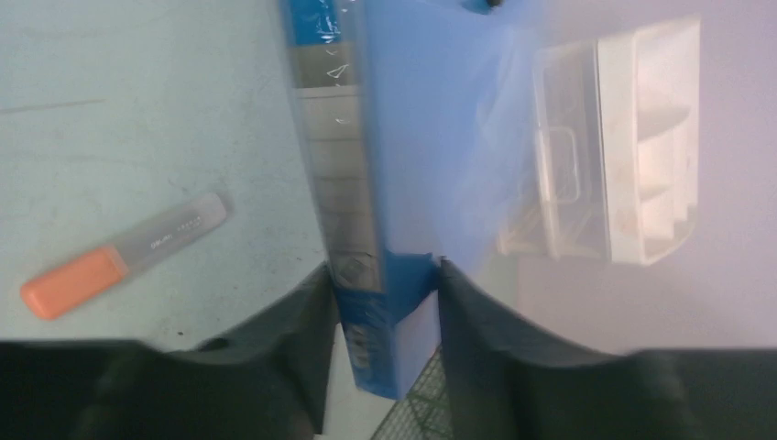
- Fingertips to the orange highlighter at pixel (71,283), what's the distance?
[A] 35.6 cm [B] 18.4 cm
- B
